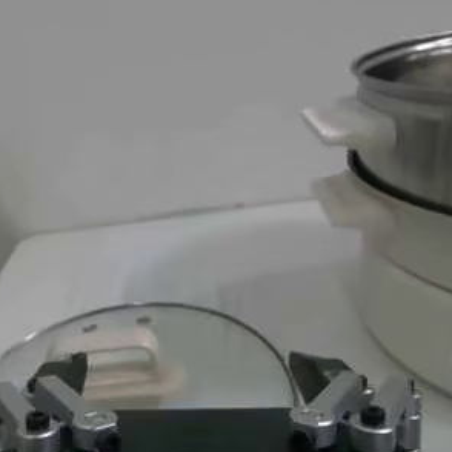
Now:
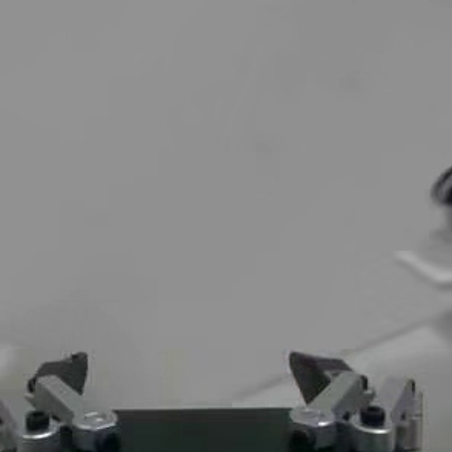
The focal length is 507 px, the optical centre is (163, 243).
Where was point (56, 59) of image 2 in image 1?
out of view
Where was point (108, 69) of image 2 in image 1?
out of view
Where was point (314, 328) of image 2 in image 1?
[216, 177]
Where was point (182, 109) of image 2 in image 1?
out of view
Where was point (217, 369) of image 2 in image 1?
[118, 192]
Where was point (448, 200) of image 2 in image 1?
[367, 73]
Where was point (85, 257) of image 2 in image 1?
[13, 44]
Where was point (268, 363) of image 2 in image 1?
[166, 199]
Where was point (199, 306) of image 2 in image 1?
[116, 128]
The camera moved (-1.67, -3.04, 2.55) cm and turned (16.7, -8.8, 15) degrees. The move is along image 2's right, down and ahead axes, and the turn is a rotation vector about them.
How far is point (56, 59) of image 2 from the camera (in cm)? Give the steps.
Same point in image 1: out of view, so can't triangulate
Depth by eye ~ 61.0 cm
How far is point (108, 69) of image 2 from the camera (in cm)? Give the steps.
Same point in image 1: out of view, so can't triangulate
Depth by eye ~ 61.0 cm
